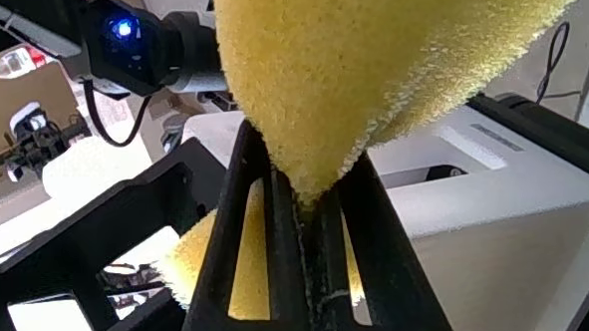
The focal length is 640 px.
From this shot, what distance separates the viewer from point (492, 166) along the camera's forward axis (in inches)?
16.73

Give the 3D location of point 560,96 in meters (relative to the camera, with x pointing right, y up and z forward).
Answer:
(0.494, 0.130, 1.227)

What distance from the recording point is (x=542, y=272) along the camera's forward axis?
40.9cm

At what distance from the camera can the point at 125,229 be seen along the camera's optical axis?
0.332m

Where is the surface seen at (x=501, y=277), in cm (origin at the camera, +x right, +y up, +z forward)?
(12.0, -6.5, 38.2)

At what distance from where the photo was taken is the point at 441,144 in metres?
0.459

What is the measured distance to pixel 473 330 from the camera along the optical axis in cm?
39.8

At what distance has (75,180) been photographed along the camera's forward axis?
1.929 metres

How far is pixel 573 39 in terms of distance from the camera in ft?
3.850

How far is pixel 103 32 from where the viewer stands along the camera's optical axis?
2.070ft

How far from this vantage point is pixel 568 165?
0.436 metres

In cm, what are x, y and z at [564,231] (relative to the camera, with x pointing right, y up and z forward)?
(16.2, -4.0, 39.7)
